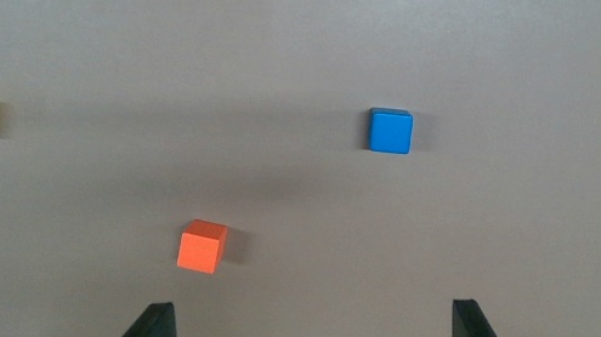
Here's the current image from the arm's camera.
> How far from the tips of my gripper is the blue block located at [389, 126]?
17.0 in
